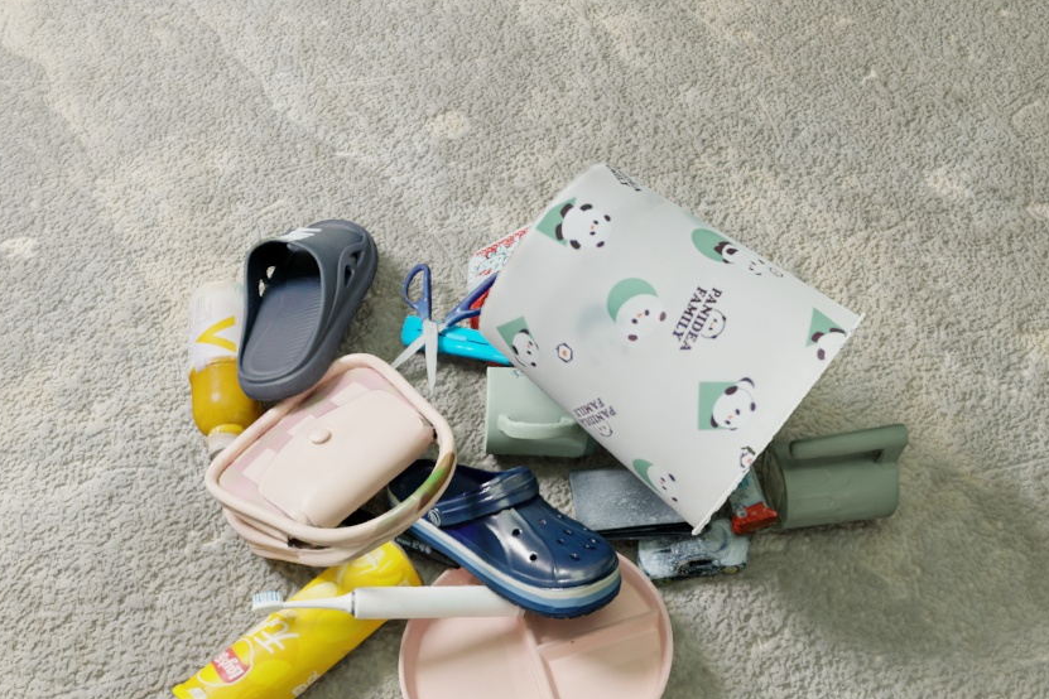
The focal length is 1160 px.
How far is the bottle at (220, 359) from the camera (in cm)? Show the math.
Edge pixels: (206, 283), (231, 442)
True size parallel to the image plane ~ 15.4 cm
Apparent size = sqrt((231 - 206)**2 + (442 - 283)**2) = 161 px
Distance from the camera = focal length * true size / apparent size = 1160 * 15.4 / 161 = 111.0 cm
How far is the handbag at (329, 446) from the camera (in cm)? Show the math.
Edge pixels: (246, 545), (426, 400)
True size parallel to the image plane ~ 19.6 cm
Apparent size = sqrt((426 - 246)**2 + (545 - 400)**2) = 231 px
Distance from the camera = focal length * true size / apparent size = 1160 * 19.6 / 231 = 98.4 cm
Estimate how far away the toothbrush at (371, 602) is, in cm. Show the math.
Edge pixels: (252, 606), (509, 601)
True size parallel to the image plane ~ 21.0 cm
Apparent size = sqrt((509 - 252)**2 + (606 - 601)**2) = 257 px
Distance from the camera = focal length * true size / apparent size = 1160 * 21.0 / 257 = 94.8 cm
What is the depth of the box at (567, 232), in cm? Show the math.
Edge pixels: (618, 173), (489, 301)
True size parallel to the image plane ~ 18.1 cm
Apparent size = sqrt((618 - 489)**2 + (301 - 173)**2) = 182 px
Distance from the camera = focal length * true size / apparent size = 1160 * 18.1 / 182 = 115.4 cm
